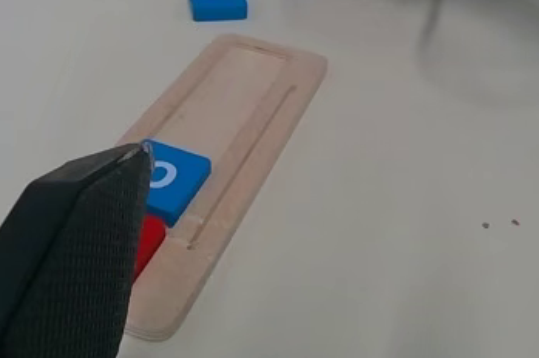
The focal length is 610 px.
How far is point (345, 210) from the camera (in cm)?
23.4
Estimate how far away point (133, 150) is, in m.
0.098
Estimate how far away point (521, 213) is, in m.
0.241
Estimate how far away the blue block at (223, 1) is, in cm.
34.4
